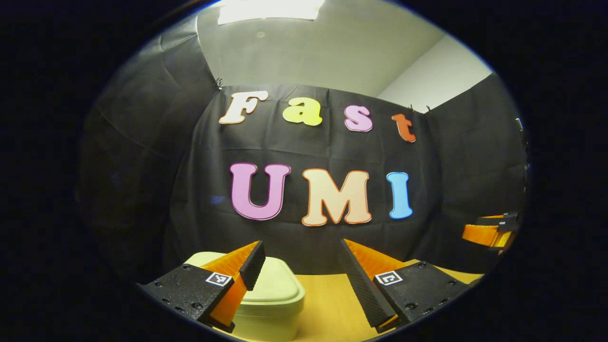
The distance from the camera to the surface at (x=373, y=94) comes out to 189.7 cm.
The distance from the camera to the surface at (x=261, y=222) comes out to 64.8 cm.
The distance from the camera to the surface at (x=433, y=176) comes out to 67.9 cm.
